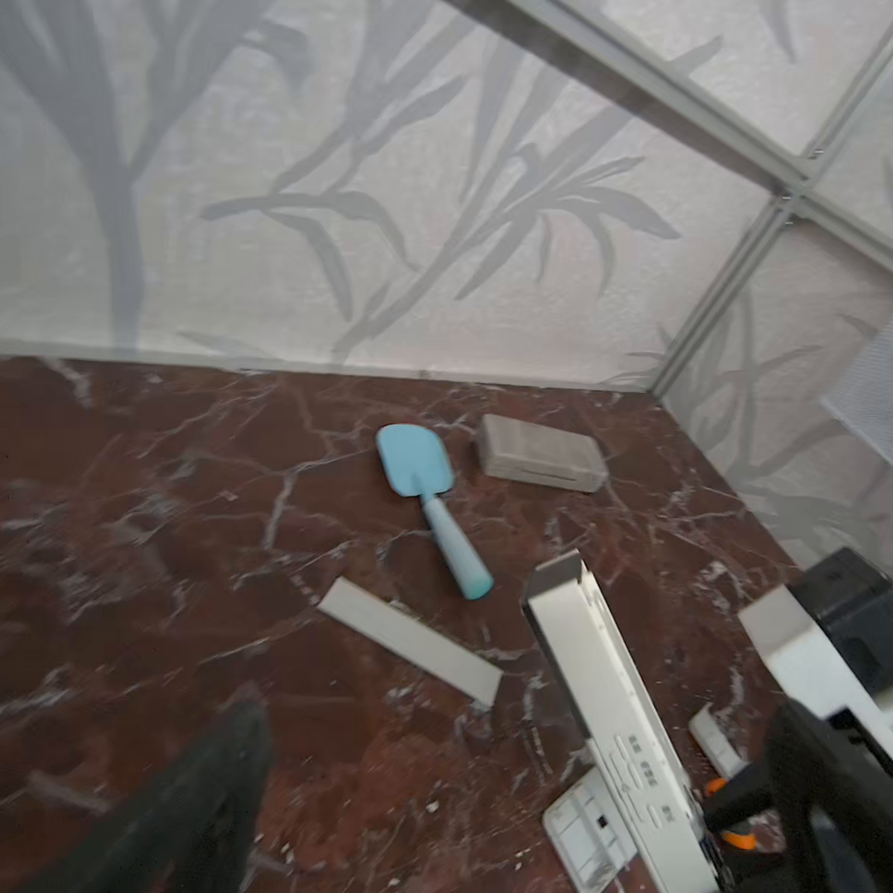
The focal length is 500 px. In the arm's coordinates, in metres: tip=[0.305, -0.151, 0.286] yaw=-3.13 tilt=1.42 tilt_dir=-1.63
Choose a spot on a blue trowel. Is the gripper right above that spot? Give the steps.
Blue trowel: pixel (414, 454)
Going straight down, the gripper lands: below the picture
Gap right in the picture ≈ -0.002 m
Gap up in the picture ≈ 0.368 m
Picture right, in the arm's axes = (cos(yaw), sin(yaw)) = (cos(-3.13), sin(-3.13)) = (-1.000, -0.012)
Picture up, in the arm's axes = (-sin(yaw), cos(yaw)) = (0.012, -1.000)
Move = gap right × picture right + gap up × picture up = -0.002 × (-1.000, -0.012) + 0.368 × (0.012, -1.000) = (0.006, -0.368) m
Target = tip + move = (0.305, -0.151) + (0.006, -0.368) = (0.311, -0.519) m
Distance to move = √(0.006² + (-0.368)²) = 0.368 m
Lined up (within 0.02 m)? 0.368 ≥ 0.02, so no
